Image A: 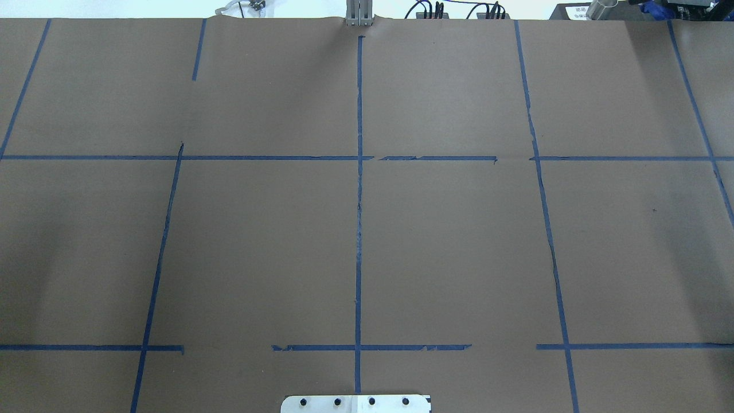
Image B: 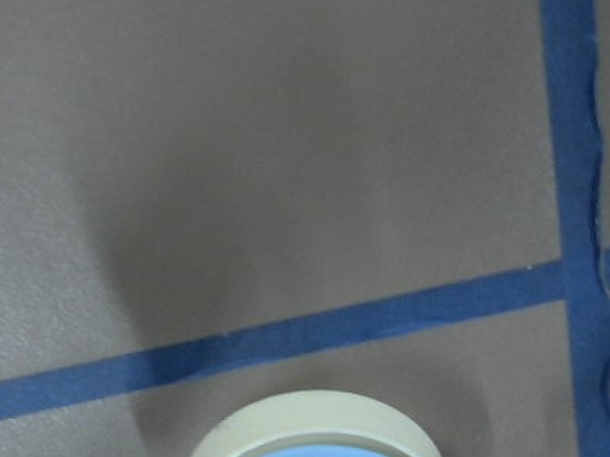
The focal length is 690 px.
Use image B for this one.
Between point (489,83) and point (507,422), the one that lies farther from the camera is point (507,422).
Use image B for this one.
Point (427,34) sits 0.133 m from the camera.
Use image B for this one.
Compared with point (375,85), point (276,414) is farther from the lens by 0.021 m.
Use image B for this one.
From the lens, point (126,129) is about 0.135 m away.
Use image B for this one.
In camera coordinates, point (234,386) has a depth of 0.162 m.
